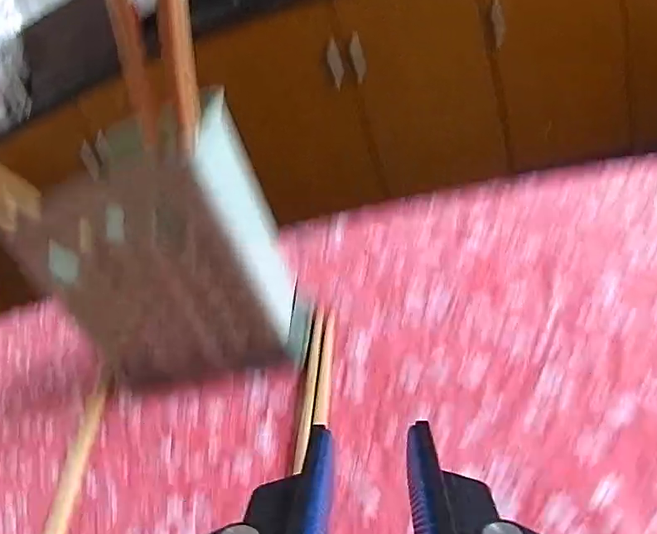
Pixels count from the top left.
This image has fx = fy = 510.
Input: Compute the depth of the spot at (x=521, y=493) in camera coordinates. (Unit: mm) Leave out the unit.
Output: 190
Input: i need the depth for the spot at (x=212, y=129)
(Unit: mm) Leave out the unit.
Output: 235
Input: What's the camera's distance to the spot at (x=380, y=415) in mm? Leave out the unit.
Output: 250
